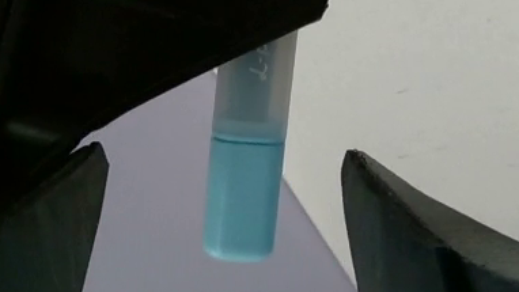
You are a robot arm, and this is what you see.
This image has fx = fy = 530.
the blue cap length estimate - 3.9 centimetres.
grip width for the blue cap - 2.2 centimetres.
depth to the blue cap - 16.4 centimetres.
